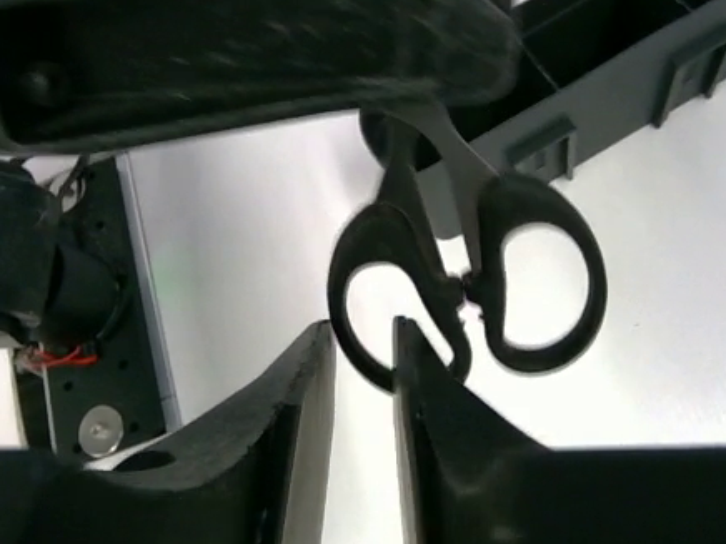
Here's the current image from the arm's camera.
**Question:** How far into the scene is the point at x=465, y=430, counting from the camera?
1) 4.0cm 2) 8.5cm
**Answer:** 2) 8.5cm

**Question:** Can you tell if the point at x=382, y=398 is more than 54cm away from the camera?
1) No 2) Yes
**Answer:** 1) No

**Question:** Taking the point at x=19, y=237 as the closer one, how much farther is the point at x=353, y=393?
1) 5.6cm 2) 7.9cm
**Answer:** 1) 5.6cm

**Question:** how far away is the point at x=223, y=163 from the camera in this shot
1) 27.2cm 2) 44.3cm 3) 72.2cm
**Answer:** 2) 44.3cm

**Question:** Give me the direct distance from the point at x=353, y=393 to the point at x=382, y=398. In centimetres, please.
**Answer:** 1.7cm.

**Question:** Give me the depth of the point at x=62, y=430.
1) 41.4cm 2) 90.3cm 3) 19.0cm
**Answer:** 1) 41.4cm

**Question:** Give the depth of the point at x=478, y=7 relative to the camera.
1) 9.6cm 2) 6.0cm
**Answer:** 1) 9.6cm

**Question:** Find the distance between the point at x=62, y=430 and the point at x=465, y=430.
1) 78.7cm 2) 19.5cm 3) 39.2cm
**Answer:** 3) 39.2cm

